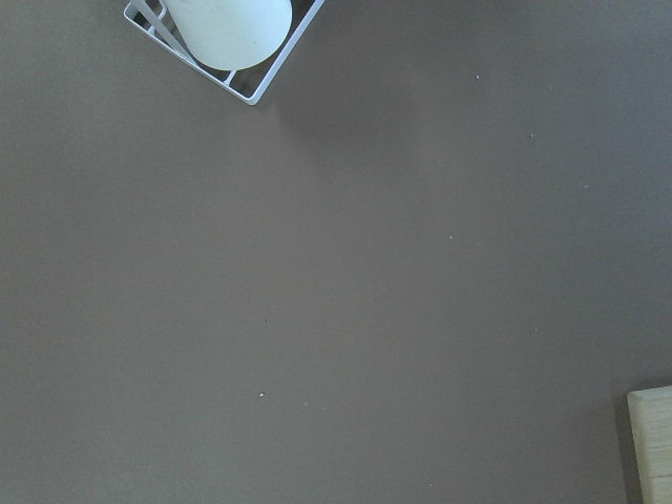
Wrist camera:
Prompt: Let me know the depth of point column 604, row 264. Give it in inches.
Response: Along the camera's viewing axis, point column 604, row 264 is 15.7 inches out.

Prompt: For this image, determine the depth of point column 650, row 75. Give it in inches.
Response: The distance between the lens and point column 650, row 75 is 15.7 inches.

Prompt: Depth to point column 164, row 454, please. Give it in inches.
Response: The range from the camera to point column 164, row 454 is 16.4 inches.

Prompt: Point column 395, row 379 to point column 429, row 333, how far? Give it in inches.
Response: As the crow flies, point column 395, row 379 to point column 429, row 333 is 1.9 inches.

